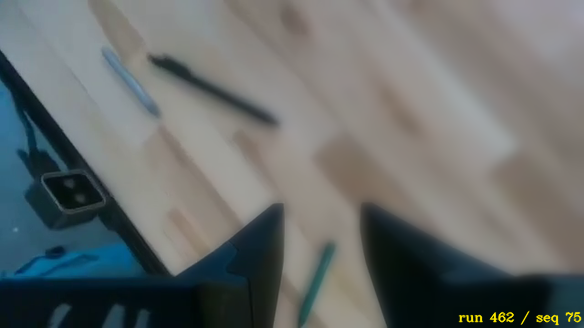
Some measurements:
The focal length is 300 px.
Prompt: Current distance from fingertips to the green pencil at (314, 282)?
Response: Roughly 17.8 centimeters

